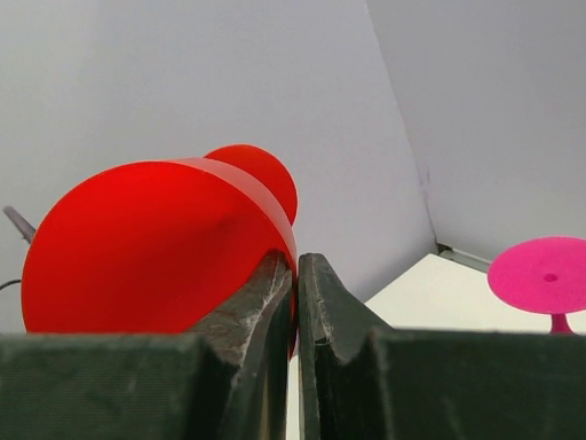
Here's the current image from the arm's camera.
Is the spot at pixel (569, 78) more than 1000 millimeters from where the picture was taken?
nope
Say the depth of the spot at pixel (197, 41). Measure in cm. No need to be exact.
Around 63 centimeters.
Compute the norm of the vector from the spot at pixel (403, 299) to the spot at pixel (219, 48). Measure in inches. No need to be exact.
Close to 21 inches.
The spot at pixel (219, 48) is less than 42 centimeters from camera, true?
nope
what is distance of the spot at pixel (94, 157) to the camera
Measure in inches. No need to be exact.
Roughly 24 inches.
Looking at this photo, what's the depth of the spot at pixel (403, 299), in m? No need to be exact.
The camera is 0.84 meters from the spot at pixel (403, 299).
